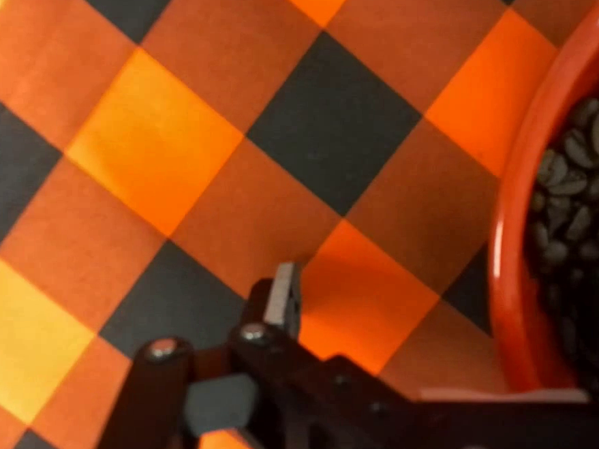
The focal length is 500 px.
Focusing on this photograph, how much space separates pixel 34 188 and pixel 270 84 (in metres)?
0.082

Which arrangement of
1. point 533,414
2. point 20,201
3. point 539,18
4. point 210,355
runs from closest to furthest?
1. point 533,414
2. point 210,355
3. point 539,18
4. point 20,201

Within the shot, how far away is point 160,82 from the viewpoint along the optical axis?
0.157 metres

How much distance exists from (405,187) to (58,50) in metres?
0.114

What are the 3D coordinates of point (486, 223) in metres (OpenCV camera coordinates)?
(0.059, 0.000, 0.154)

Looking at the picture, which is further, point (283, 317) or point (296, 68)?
point (296, 68)

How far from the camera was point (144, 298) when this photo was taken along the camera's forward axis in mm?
168

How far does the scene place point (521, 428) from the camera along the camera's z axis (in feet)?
0.282

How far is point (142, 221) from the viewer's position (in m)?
0.164

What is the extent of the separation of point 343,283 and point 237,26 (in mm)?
86

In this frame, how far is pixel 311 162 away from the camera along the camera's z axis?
0.514ft

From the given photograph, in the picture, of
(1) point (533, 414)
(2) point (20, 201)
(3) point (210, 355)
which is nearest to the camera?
(1) point (533, 414)

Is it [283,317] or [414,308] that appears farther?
[414,308]

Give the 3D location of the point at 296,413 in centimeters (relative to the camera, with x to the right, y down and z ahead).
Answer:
(0.0, 3.6, 9.6)

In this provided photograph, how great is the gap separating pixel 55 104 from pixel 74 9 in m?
0.029

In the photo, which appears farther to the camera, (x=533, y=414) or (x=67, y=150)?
(x=67, y=150)

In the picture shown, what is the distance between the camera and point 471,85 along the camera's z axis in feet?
0.488

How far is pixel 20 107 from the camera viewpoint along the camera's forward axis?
0.162 m

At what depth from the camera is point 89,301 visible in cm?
17.0

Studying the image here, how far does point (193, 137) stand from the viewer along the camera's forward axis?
0.159m

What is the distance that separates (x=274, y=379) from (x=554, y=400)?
55mm

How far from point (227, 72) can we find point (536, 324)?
12.2 cm

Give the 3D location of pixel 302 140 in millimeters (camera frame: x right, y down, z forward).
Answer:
(1, -26, 156)
